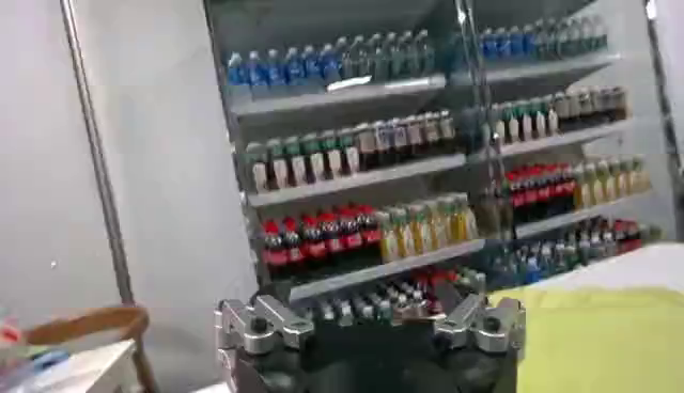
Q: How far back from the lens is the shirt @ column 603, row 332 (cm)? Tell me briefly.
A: The distance between the lens and the shirt @ column 603, row 332 is 43.7 centimeters.
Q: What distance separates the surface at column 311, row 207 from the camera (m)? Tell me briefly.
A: The surface at column 311, row 207 has a depth from the camera of 1.605 meters.
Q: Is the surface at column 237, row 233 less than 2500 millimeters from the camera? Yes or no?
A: Yes.
